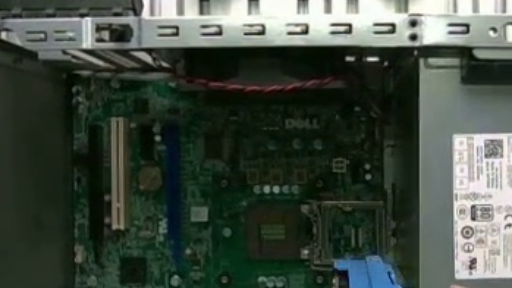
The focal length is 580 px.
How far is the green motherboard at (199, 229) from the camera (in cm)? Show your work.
Physical size ~ 24.4 cm
Edge pixels: (75, 229), (388, 229)
Size in the image = 388 - 75 = 313 px
Depth = focal length * physical size / size in the image = 580 * 24.4 / 313 = 45.2 cm
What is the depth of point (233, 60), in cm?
31.0
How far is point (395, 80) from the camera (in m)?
0.424
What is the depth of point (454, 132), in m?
0.310
